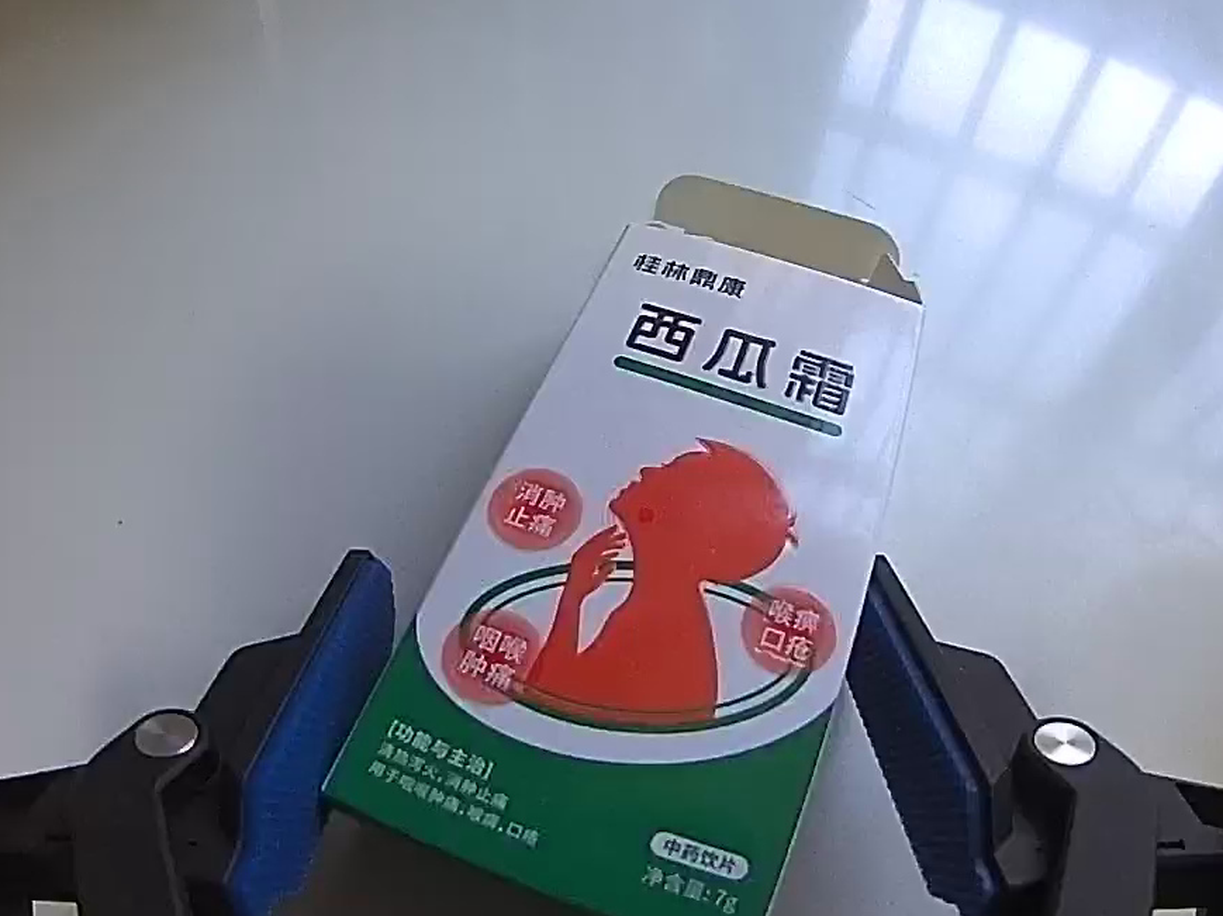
the small carton near [604, 701] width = 0.048 m
